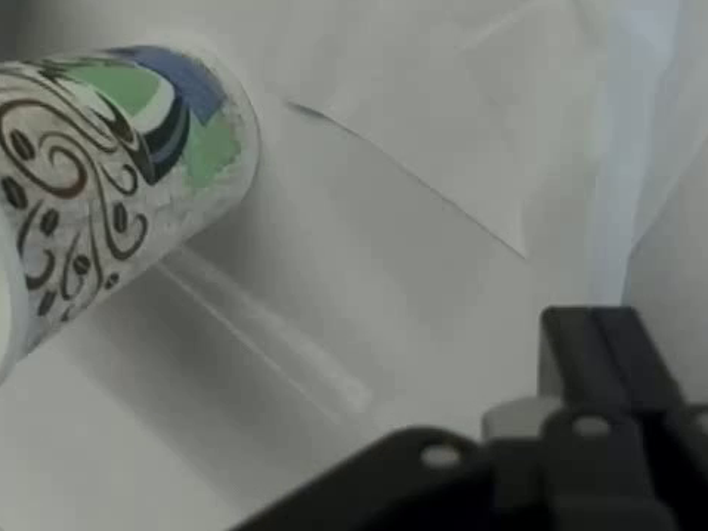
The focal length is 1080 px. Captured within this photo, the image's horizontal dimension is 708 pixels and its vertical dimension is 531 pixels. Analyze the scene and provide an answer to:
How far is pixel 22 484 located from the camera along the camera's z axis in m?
0.516

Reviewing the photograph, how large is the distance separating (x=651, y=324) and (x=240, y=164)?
139 mm

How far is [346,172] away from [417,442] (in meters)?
0.229

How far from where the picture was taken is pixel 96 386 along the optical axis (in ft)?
1.500

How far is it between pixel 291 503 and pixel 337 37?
233mm

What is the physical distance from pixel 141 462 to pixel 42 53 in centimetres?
17.2

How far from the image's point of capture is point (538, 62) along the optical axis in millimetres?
294

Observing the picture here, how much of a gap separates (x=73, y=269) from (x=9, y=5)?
0.509 feet

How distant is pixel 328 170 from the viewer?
1.143 feet

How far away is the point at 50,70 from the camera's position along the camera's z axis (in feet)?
1.004

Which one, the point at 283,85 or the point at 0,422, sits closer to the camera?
the point at 283,85

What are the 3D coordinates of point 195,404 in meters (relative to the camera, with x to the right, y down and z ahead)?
(-0.061, 0.054, 0.427)

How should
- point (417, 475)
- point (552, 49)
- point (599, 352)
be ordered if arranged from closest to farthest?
point (417, 475)
point (599, 352)
point (552, 49)

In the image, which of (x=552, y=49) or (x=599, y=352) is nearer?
(x=599, y=352)

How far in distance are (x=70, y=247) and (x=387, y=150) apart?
0.335 feet

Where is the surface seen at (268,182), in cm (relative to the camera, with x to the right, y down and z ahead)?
(-2.9, -2.8, 36.4)

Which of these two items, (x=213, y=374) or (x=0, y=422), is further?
(x=0, y=422)

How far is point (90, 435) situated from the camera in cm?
47.3

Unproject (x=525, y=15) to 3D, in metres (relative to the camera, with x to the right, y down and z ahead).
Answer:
(0.047, -0.068, 0.291)

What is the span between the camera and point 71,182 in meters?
0.283

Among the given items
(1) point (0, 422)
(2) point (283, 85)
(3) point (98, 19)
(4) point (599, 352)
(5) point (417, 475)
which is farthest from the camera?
(1) point (0, 422)

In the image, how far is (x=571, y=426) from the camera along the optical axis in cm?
12.7

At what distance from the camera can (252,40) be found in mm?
345
